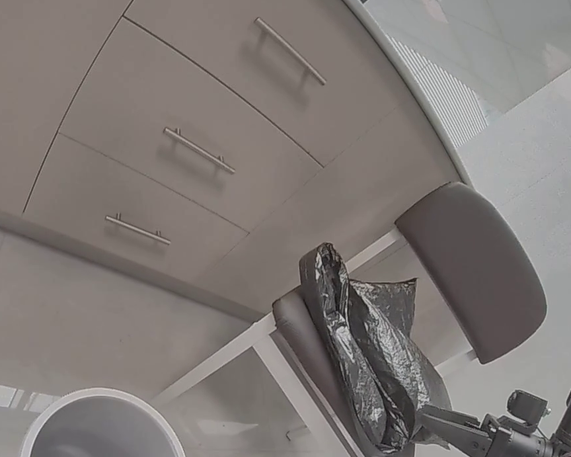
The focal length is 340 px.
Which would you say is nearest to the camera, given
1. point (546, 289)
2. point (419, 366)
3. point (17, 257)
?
point (419, 366)

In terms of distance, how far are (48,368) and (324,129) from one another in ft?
2.320

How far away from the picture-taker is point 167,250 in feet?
2.544

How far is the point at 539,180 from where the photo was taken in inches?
45.95

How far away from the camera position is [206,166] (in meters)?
0.657

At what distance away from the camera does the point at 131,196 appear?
0.655 m

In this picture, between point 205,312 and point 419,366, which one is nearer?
point 419,366

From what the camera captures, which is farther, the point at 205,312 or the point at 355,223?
the point at 205,312

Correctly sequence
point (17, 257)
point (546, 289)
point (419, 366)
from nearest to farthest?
point (419, 366) < point (17, 257) < point (546, 289)

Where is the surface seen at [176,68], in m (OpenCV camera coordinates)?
(-0.161, -0.257, 0.522)

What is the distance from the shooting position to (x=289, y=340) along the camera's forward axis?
0.469 meters

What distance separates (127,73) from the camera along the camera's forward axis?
50.5 centimetres

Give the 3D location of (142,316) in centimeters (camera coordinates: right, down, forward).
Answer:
(-36.9, 21.4, 81.5)

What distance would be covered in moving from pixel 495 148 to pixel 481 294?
90.5 cm

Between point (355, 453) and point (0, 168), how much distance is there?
2.658ft

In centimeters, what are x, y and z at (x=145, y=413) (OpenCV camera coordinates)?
(-19.4, 24.8, 39.9)

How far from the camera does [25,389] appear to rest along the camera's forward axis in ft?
1.545

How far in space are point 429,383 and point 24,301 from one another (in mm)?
798

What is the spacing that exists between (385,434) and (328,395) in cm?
10.0

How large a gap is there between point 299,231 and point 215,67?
16.44 inches

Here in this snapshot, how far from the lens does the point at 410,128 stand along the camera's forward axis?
69.6 centimetres

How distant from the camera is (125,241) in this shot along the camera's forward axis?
0.723 m
